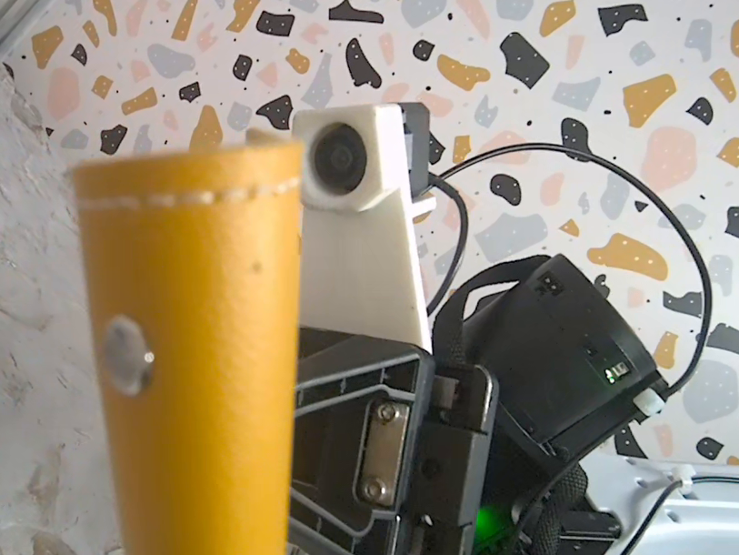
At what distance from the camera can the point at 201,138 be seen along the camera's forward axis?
2.465 feet

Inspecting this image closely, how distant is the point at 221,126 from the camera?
2.465 feet

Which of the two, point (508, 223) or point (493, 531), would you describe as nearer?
point (493, 531)

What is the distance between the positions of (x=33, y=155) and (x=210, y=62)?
0.804 ft

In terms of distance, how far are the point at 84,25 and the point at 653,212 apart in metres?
0.691

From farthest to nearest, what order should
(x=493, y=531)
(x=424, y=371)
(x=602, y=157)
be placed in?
(x=602, y=157), (x=493, y=531), (x=424, y=371)

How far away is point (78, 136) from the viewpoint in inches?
29.66

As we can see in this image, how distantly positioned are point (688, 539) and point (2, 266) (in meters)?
0.484

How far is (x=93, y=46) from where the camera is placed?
0.748 metres

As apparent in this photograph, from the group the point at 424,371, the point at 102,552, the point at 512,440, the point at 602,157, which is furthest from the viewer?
the point at 602,157

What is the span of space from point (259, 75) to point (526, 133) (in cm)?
30.6

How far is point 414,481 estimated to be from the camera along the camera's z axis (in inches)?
8.13

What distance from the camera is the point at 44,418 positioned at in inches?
15.77

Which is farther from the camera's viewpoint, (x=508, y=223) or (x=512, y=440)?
(x=508, y=223)

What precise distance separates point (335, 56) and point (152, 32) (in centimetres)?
23.2

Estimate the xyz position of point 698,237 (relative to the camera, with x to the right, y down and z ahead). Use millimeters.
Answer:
(320, -35, 748)

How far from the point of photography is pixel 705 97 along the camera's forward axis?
740 mm

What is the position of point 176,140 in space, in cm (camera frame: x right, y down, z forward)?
(-24.6, -16.2, 75.3)

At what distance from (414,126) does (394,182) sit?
2.0 cm

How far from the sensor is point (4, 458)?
345 millimetres

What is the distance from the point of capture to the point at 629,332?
0.865ft

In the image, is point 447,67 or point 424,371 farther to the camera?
point 447,67

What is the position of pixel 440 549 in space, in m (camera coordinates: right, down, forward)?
(0.020, 0.080, 0.200)
